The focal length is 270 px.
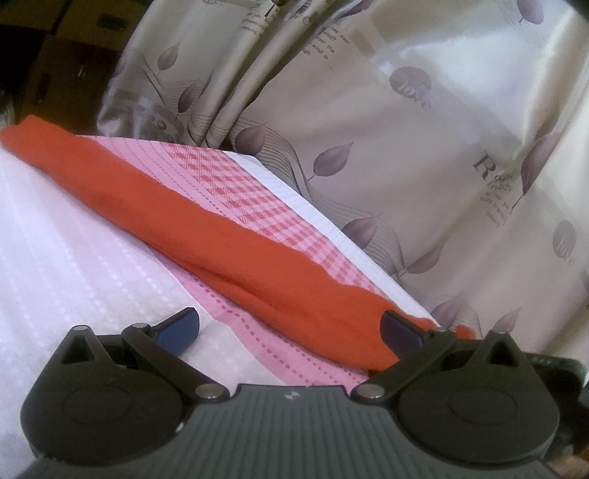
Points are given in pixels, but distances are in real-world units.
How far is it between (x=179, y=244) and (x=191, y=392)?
13.5 cm

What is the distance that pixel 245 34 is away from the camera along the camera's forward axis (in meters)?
0.423

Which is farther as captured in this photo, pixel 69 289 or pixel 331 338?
pixel 331 338

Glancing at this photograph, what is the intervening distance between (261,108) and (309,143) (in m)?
0.117

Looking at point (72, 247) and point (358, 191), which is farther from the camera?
point (358, 191)

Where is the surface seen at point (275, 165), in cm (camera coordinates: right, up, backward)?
(-3.4, 16.4, -55.0)

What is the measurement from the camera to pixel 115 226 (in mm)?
161

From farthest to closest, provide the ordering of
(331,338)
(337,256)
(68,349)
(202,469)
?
(337,256) > (331,338) > (68,349) > (202,469)

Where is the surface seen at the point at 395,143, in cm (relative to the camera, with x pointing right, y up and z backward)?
(19.3, 18.9, -46.3)

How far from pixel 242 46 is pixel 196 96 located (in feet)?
0.601

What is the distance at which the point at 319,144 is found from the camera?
0.513 m

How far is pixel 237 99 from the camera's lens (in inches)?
18.66

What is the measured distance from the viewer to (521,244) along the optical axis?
40.4 centimetres

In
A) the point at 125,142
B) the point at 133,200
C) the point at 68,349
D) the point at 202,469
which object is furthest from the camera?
the point at 125,142

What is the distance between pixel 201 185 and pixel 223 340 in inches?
8.13

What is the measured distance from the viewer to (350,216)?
52.6cm

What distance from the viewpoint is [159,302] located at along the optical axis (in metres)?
0.142

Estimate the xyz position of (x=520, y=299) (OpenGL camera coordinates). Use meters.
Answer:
(0.486, -0.117, -0.423)

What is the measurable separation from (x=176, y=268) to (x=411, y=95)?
1.619ft

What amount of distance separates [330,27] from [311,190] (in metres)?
0.333

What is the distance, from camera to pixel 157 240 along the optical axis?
0.564 ft

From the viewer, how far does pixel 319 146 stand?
51.5cm

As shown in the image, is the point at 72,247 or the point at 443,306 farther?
the point at 443,306
